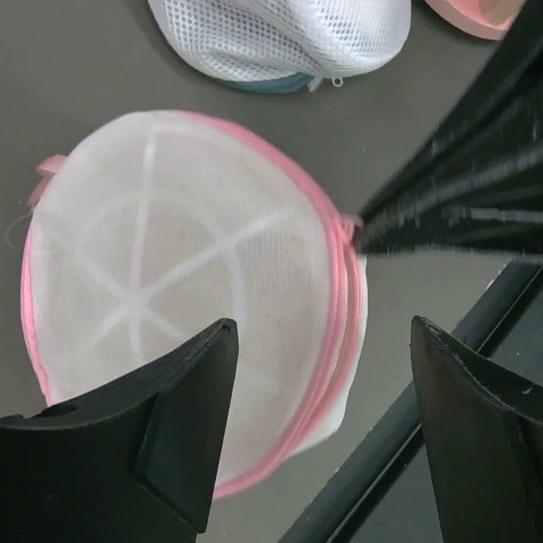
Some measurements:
Please estimate the fingertips' distance from the laundry bag at x=266, y=45. Measure in inches. Number only.
=> 9
